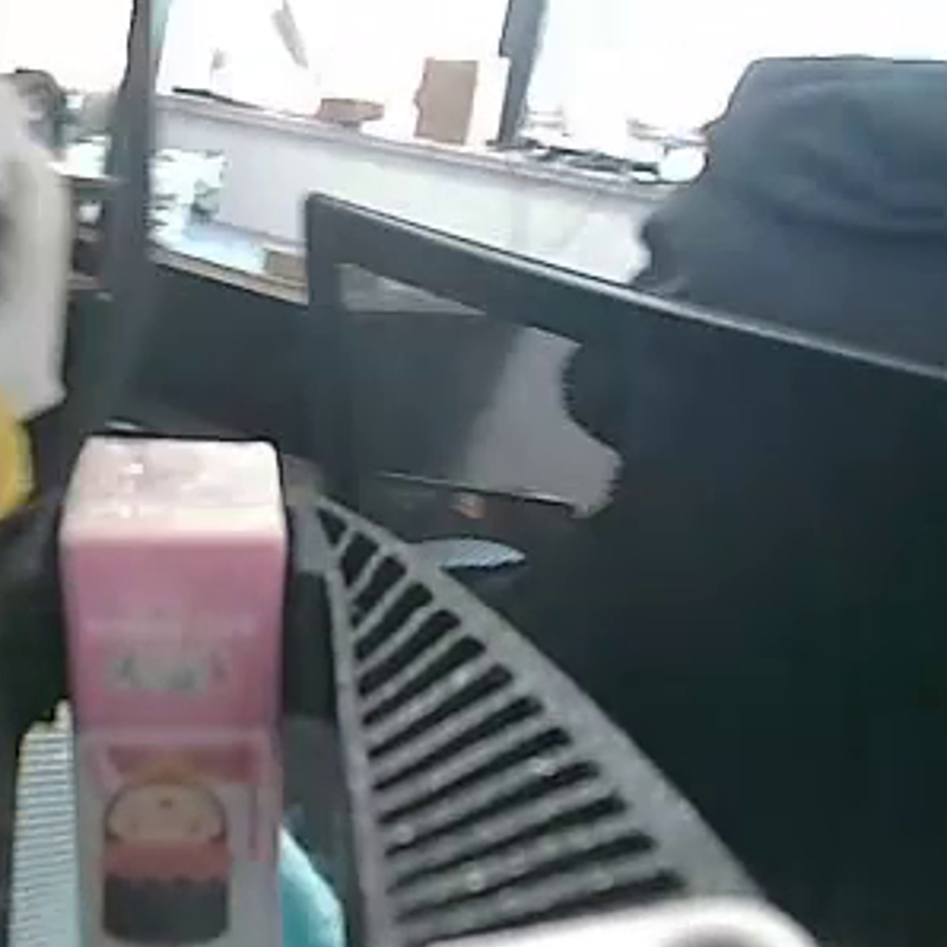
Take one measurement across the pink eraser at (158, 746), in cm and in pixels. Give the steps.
Real size ≈ 1.7 cm
Edge pixels: (74, 746), (281, 746)
Apparent size = 281 − 74 = 207 px
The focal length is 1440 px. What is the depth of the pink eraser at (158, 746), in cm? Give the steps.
Depth = focal length × real size / apparent size = 1440 × 1.7 / 207 = 11.8 cm
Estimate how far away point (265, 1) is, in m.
3.385
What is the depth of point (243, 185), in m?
3.241
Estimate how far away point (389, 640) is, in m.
0.105
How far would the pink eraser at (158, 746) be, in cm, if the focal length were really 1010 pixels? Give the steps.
Depth = focal length × real size / apparent size = 1010 × 1.7 / 207 = 8.3 cm
